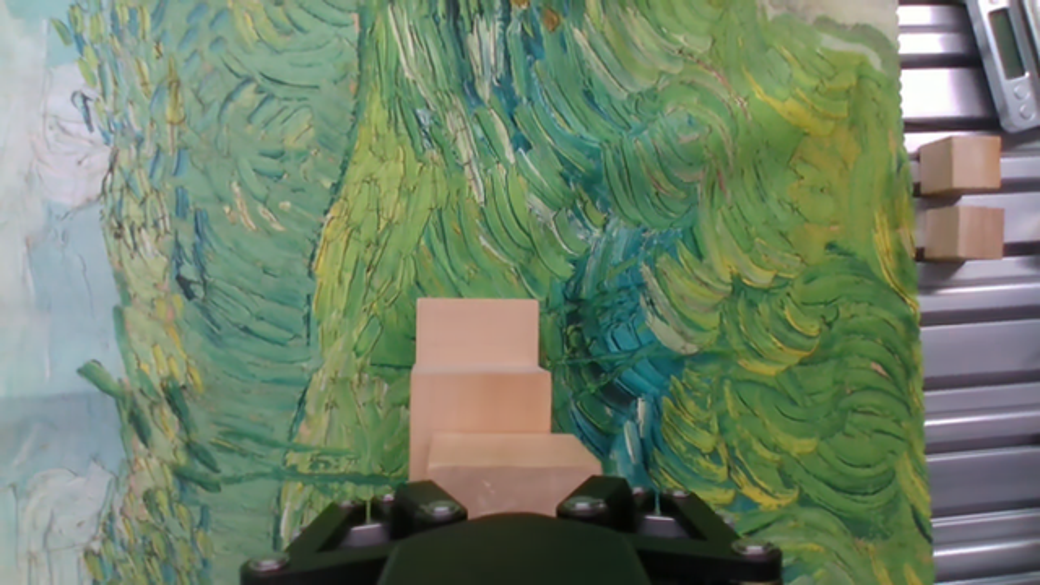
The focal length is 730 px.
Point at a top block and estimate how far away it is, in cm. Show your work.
Position in the image: (475, 332)
Edge pixels: (416, 333), (538, 333)
Size in the image = 538 - 416 = 122 px
Real size ~ 5.9 cm
Depth = focal length * real size / size in the image = 730 * 5.9 / 122 = 35.3 cm
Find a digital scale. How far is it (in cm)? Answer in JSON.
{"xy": [1009, 72], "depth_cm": 44.8}
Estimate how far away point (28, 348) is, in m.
0.386
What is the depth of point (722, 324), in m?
0.434
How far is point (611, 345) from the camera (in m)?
0.425
